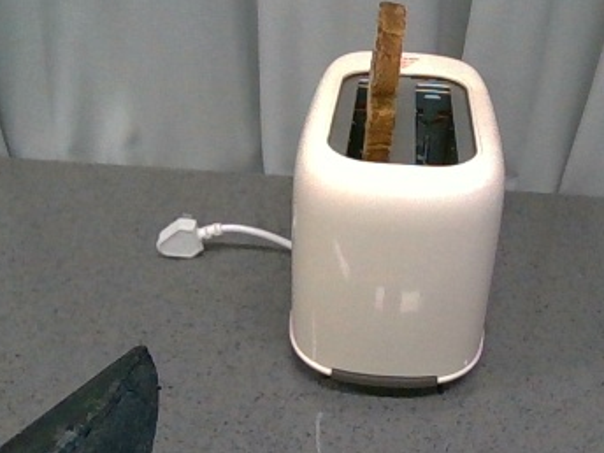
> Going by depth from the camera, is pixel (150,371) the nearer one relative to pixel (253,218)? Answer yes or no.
Yes
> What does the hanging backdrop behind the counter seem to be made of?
It seems to be made of fabric, like a curtain.
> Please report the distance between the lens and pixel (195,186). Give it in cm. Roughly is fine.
72 cm
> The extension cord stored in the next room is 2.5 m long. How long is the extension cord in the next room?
The extension cord is 2.5 m long.
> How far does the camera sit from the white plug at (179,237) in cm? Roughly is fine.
61 cm
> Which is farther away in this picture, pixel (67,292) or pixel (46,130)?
Pixel (46,130)
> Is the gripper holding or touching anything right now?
No, the gripper doesn't appear to be holding or touching anything.
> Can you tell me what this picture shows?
A white toaster with a slice of bread sticking out of it stands on a speckled grey surface in front of pale curtains, with its plug lying beside it and a dark gripper finger at the lower left.
